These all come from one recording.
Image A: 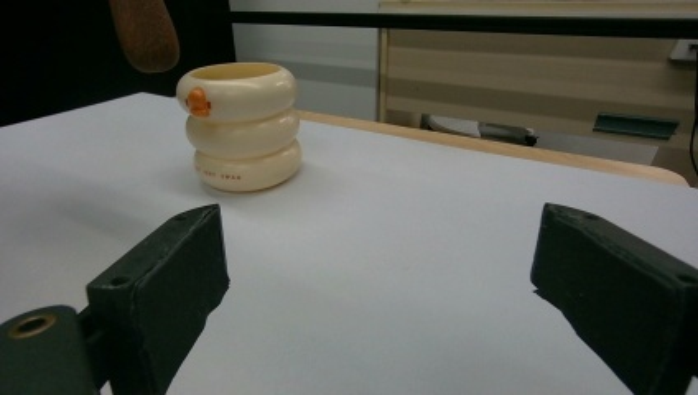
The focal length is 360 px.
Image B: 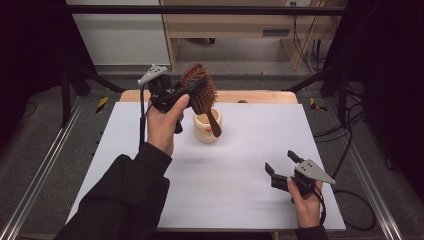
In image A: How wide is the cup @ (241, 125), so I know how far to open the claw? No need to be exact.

96mm.

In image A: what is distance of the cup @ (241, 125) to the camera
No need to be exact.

295mm.

